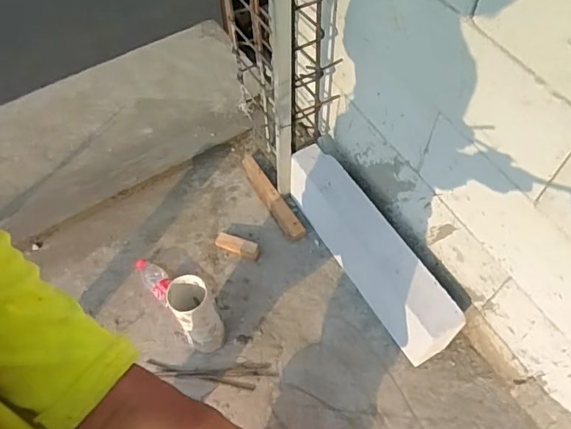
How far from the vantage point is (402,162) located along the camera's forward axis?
119.1cm

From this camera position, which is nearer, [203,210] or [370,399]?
[370,399]

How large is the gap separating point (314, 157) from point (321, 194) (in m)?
0.108

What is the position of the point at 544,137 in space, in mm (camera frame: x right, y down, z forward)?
(394, -119, 769)

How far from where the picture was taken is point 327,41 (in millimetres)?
1242

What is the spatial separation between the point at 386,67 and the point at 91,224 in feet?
3.322

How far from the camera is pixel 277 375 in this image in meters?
1.289

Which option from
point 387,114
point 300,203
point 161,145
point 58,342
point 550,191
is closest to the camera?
point 58,342

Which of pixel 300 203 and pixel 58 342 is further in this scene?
pixel 300 203

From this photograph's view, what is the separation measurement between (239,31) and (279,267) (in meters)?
0.698

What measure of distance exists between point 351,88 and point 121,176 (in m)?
0.809

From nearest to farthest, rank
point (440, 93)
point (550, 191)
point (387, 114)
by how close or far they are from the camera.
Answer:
point (550, 191) → point (440, 93) → point (387, 114)

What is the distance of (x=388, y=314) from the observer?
4.364ft

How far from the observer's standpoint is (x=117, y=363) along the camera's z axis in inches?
12.15

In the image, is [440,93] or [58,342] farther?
[440,93]

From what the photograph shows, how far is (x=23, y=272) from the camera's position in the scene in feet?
1.069

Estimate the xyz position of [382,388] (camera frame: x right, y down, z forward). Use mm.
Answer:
(239, 430, 1261)

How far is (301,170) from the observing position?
139.5 centimetres

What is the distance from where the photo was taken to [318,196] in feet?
4.600

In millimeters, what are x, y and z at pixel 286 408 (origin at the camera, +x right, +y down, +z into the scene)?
(2, 476, 1246)

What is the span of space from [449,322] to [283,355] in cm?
43.1

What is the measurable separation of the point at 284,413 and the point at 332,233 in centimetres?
49.1

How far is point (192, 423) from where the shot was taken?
295 millimetres
